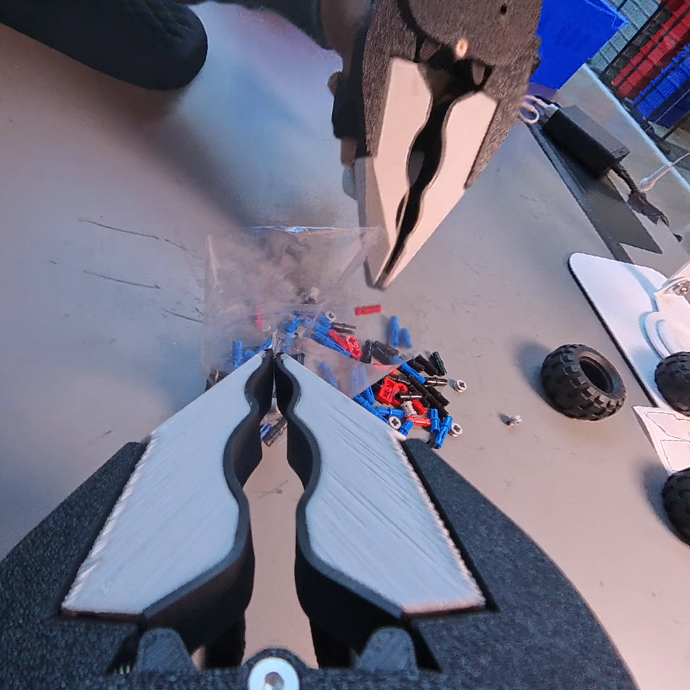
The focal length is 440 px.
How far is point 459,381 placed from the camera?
0.957 ft

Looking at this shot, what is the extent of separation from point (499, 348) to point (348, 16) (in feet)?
0.729

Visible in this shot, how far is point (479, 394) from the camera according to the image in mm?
300

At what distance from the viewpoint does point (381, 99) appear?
0.225m

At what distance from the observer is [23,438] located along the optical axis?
0.504 feet

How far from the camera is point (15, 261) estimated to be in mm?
197

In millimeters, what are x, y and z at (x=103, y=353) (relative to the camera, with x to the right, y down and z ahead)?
(-112, 5, 191)

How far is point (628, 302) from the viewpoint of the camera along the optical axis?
0.473 meters

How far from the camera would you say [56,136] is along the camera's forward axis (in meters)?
0.259

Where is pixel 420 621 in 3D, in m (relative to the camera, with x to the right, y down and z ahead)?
(0.011, 0.040, 0.060)

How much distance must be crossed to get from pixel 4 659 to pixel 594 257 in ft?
1.802

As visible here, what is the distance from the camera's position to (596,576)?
0.253 m

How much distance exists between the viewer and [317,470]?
0.290 ft

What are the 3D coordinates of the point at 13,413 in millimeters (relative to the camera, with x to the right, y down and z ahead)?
(-133, 28, 157)

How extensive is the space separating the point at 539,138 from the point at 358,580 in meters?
0.698
